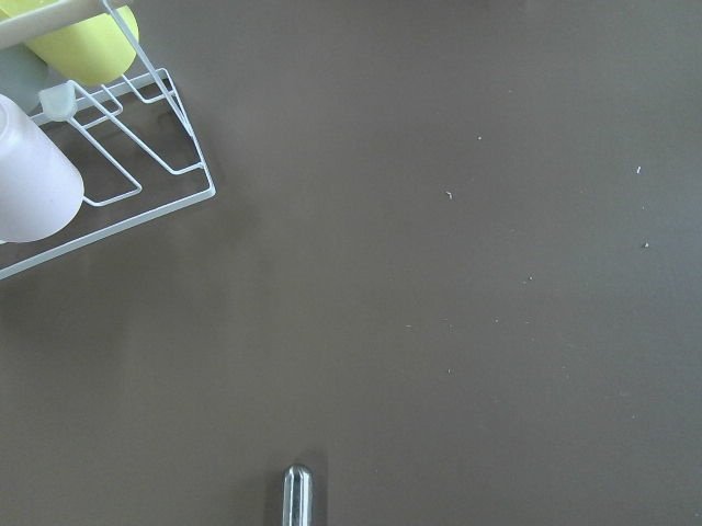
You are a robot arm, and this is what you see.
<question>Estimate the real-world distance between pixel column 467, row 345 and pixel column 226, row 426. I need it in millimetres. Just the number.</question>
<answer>209</answer>
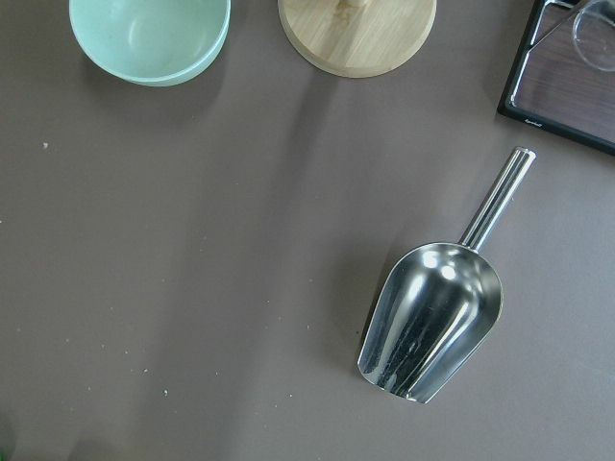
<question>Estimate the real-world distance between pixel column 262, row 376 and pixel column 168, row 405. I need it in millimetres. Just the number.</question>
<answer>89</answer>
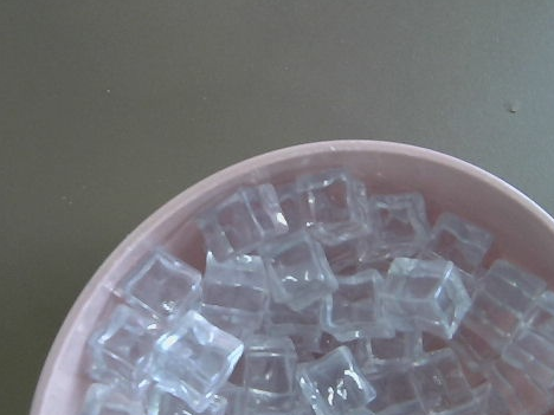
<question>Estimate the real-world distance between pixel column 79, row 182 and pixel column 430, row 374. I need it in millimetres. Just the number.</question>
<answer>173</answer>
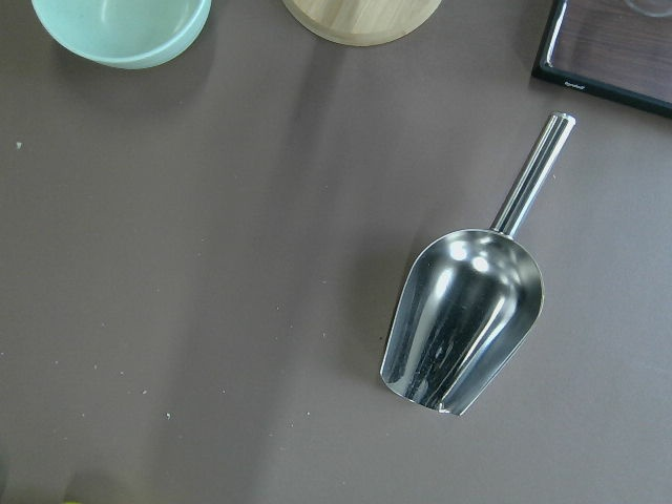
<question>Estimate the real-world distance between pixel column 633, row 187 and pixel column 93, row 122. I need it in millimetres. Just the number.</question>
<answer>444</answer>
